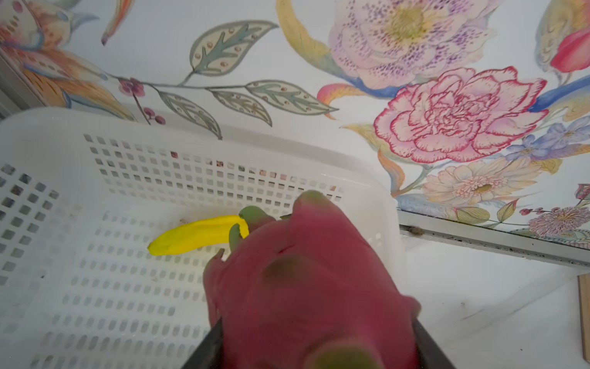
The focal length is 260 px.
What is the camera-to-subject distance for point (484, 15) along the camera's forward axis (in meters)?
0.171

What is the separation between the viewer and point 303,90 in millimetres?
247

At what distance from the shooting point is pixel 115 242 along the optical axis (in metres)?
0.292

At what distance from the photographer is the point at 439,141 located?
0.275 m

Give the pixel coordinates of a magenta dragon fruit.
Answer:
(311, 277)

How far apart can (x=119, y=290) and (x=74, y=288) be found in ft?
0.126

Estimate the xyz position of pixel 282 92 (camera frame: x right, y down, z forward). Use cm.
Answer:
(-1.1, -8.3, 25.2)

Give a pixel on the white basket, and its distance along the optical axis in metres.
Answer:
(71, 124), 0.234 metres

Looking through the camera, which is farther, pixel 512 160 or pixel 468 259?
pixel 468 259

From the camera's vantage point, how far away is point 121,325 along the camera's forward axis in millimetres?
262

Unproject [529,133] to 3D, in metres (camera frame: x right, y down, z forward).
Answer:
(0.245, -0.050, 0.249)

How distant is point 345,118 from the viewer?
26.6 cm

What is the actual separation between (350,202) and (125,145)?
21.8 centimetres

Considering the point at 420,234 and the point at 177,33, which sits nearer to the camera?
the point at 177,33

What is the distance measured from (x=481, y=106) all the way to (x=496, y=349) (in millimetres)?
284

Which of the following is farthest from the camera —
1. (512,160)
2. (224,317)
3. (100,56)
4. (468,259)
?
(468,259)

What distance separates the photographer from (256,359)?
67 mm

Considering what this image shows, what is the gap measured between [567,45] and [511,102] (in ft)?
0.175

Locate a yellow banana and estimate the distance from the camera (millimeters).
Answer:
(195, 233), 280 millimeters

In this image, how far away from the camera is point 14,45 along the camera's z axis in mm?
253
